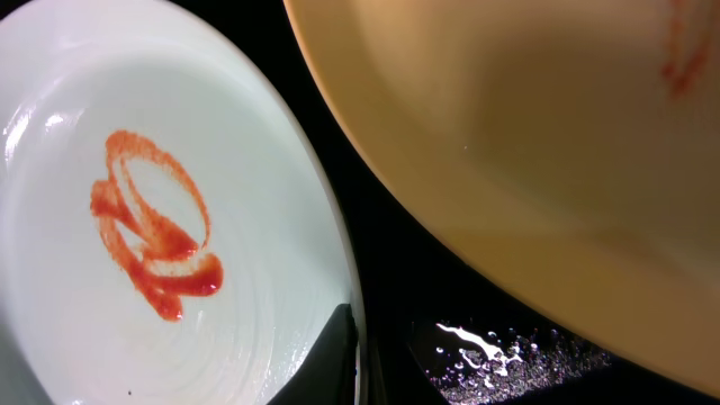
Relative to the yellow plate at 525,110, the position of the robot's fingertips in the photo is lower.
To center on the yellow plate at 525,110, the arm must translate right.
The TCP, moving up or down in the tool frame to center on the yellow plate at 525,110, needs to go 5.6 cm up.
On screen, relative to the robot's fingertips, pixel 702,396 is lower.
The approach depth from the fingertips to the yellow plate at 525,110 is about 0.8 cm.
